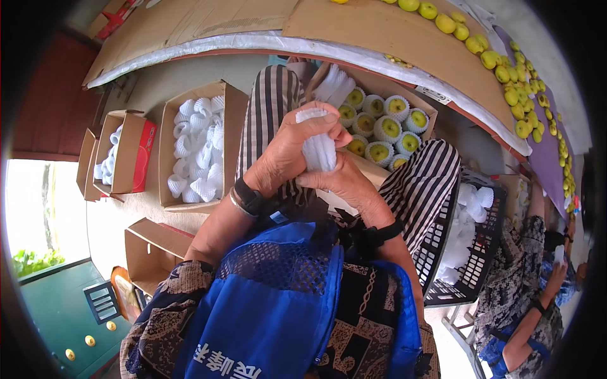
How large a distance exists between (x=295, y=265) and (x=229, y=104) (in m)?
0.52

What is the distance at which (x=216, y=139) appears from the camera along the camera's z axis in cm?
56.9

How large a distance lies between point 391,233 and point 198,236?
315mm

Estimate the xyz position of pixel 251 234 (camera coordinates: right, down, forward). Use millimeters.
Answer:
(-94, 70, 348)

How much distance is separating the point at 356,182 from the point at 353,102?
1.414 feet

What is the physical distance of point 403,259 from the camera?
264mm

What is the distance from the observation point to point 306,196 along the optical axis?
0.43m

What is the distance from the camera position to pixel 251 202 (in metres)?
0.27

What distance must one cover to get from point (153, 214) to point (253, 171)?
0.92 m

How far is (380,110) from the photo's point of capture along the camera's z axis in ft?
1.86

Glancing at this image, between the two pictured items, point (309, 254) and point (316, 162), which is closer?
point (309, 254)

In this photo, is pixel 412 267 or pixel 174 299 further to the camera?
pixel 412 267

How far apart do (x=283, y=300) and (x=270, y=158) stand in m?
0.17

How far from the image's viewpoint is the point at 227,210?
0.28m

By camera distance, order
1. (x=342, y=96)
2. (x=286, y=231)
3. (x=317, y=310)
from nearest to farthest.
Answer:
(x=317, y=310)
(x=286, y=231)
(x=342, y=96)

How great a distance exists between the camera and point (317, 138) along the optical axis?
262mm

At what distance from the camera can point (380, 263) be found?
24.4 centimetres

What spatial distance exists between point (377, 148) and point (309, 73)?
0.39 m

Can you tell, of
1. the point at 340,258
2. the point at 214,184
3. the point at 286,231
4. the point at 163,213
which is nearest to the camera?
the point at 340,258

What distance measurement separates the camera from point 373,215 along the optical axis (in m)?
0.28

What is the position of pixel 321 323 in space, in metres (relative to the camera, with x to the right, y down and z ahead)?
(0.018, 0.116, 0.148)

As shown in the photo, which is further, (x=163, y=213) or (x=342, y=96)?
(x=163, y=213)

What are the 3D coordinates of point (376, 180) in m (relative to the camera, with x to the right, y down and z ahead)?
(0.210, -0.045, 0.517)
